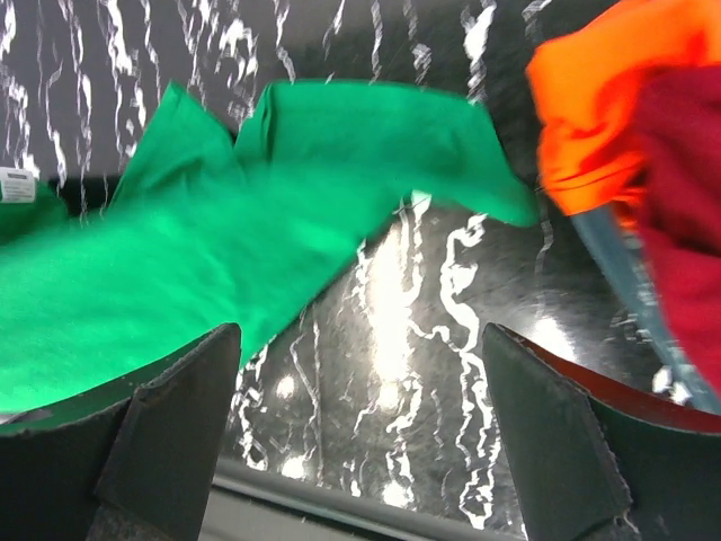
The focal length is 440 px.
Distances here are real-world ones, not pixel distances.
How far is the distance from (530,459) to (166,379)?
0.087 metres

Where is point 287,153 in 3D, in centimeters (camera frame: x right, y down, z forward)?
(-5.9, -9.3, 33.7)

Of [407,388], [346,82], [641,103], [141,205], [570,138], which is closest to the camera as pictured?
[641,103]

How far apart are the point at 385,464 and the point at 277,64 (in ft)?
1.087

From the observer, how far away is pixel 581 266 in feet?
0.912

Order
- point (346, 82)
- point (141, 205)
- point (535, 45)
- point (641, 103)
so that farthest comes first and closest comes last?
1. point (141, 205)
2. point (346, 82)
3. point (535, 45)
4. point (641, 103)

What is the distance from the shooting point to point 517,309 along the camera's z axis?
0.981 ft

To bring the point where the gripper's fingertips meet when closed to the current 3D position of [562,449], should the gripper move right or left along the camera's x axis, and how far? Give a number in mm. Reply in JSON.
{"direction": "right", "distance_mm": 42}

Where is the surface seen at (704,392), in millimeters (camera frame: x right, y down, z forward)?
(155, 54, 199)

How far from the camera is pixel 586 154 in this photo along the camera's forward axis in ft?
0.623

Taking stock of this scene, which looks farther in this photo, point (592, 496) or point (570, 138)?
point (570, 138)

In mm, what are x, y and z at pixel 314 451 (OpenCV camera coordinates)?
(-45, 157, 394)

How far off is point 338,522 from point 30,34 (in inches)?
22.10

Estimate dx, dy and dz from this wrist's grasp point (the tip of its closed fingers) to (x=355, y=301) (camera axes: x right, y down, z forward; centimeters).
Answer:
(-0.6, 0.1, 19.9)

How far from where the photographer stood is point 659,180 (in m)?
0.173

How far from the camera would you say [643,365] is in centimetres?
27.5

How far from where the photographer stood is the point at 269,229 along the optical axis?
347 mm

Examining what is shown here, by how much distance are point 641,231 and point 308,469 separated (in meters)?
0.338

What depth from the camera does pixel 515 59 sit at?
0.271 m

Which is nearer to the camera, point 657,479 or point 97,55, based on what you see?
point 657,479

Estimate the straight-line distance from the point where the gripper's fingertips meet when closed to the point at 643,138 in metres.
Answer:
0.136

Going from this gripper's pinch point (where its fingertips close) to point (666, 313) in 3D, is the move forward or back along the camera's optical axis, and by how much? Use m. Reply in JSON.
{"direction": "forward", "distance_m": 0.030}

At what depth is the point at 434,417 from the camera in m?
0.340

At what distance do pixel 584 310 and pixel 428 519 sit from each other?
215mm

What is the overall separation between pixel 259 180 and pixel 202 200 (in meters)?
0.056

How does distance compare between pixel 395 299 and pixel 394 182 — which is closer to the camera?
pixel 394 182

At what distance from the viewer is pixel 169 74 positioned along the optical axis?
37.8cm
